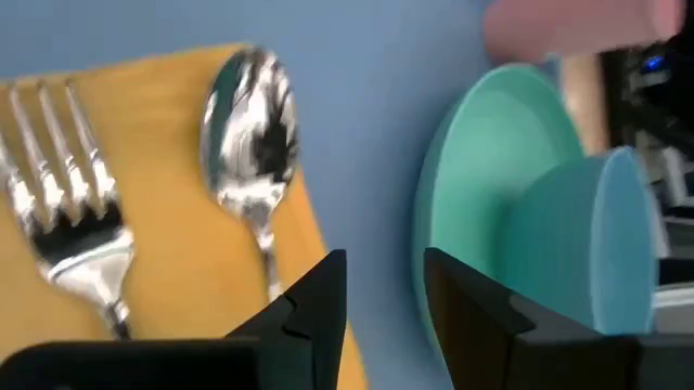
**Question:** Suppose the left side of the image were blacked out. Would the part of the yellow napkin @ (164, 271) be hidden?
**Answer:** Yes

**Question:** Suppose the fork @ (65, 206) gets nudged to the left in the picture; would it end up more centred?
**Answer:** No

**Question:** Is the fork @ (65, 206) lost if only the left half of the frame is kept?
**Answer:** No

**Question:** Would the yellow napkin @ (164, 271) be left of centre in a horizontally flipped copy of this image?
**Answer:** No

